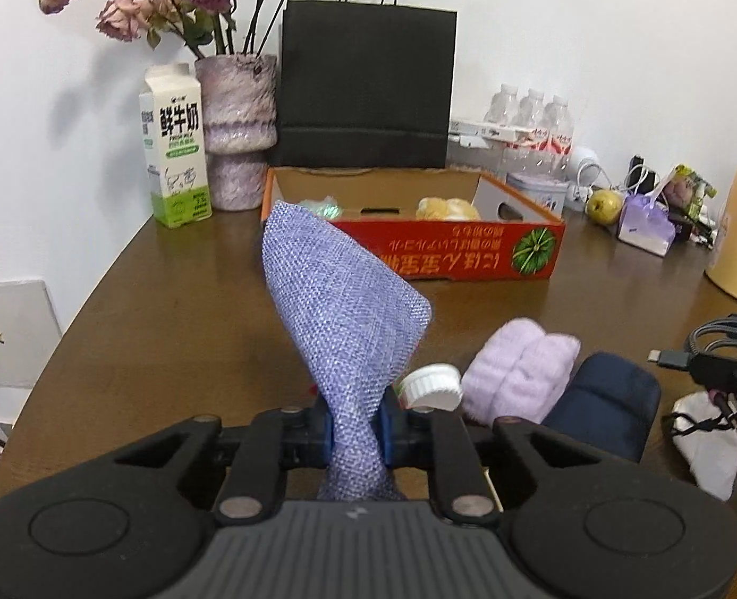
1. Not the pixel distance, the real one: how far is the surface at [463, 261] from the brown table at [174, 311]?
28.7 cm.
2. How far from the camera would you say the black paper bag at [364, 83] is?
50.9 cm.
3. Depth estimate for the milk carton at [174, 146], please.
45.8 cm.
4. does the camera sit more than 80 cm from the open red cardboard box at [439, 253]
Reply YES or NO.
NO.
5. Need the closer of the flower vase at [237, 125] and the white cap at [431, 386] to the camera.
The white cap.
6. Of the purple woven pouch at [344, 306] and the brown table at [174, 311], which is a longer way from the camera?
The brown table.
